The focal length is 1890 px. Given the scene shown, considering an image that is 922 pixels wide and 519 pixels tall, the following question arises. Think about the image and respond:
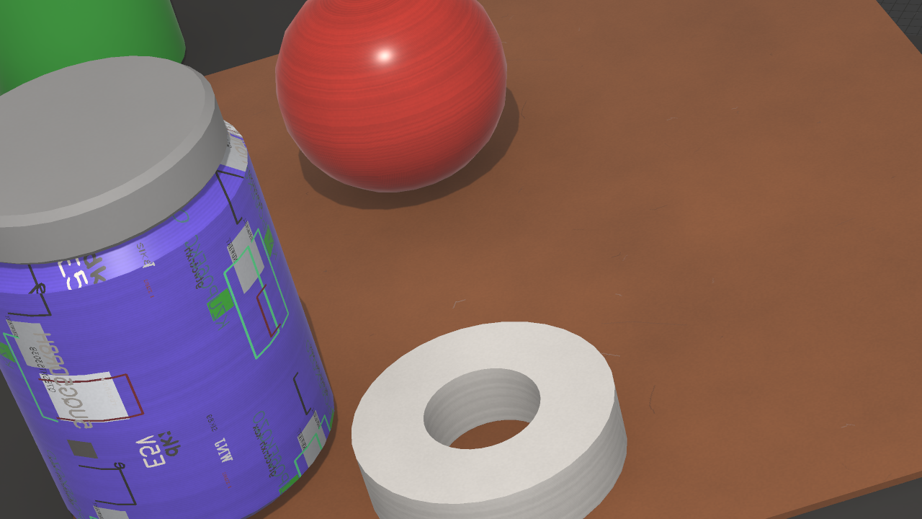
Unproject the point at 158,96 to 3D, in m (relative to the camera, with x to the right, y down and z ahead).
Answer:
(-0.078, -0.042, 0.486)

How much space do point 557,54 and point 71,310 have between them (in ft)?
0.878

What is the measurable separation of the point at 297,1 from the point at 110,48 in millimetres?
90

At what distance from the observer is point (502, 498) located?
0.475 meters

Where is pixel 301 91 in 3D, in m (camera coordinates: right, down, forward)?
(-0.050, -0.053, 0.597)

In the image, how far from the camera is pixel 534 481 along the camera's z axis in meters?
0.477

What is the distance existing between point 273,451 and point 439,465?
48 millimetres

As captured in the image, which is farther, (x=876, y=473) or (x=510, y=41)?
(x=510, y=41)

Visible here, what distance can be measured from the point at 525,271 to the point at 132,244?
156 millimetres

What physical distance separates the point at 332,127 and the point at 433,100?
33mm

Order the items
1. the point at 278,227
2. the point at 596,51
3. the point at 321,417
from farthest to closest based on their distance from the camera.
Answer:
1. the point at 596,51
2. the point at 278,227
3. the point at 321,417

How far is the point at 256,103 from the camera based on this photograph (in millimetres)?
702

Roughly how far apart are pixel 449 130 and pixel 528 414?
4.46 inches

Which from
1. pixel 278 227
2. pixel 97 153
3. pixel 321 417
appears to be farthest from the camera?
pixel 278 227

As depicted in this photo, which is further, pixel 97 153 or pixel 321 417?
pixel 321 417

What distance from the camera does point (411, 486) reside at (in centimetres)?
48.5

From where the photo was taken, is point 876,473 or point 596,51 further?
point 596,51

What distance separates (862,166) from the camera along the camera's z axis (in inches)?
23.03

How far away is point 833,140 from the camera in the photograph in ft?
1.967

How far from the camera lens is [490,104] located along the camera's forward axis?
23.82 inches

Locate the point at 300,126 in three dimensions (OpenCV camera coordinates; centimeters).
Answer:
(-5.1, -4.2, 60.4)

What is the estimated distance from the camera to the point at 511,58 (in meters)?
0.686

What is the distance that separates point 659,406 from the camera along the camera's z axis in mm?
517
